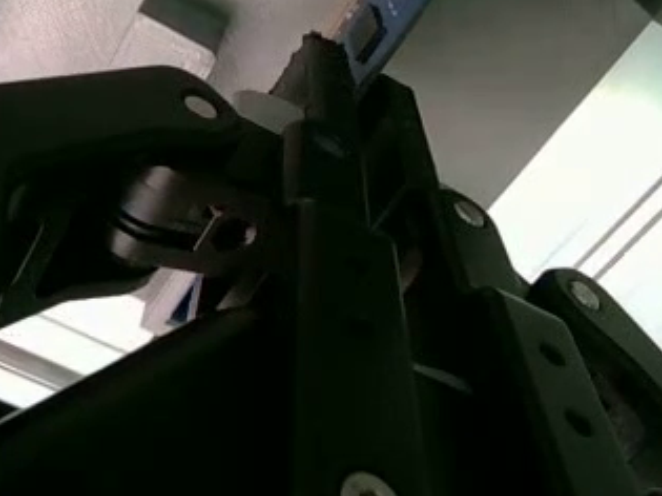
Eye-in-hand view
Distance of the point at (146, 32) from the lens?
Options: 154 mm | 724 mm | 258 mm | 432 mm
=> 154 mm
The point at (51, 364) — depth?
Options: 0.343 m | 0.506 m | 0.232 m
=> 0.232 m
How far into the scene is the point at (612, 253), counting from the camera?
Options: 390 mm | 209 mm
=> 209 mm
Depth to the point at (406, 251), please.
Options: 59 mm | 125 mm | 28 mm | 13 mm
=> 125 mm
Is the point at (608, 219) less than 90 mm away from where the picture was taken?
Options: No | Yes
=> No
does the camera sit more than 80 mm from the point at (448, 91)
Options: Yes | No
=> Yes
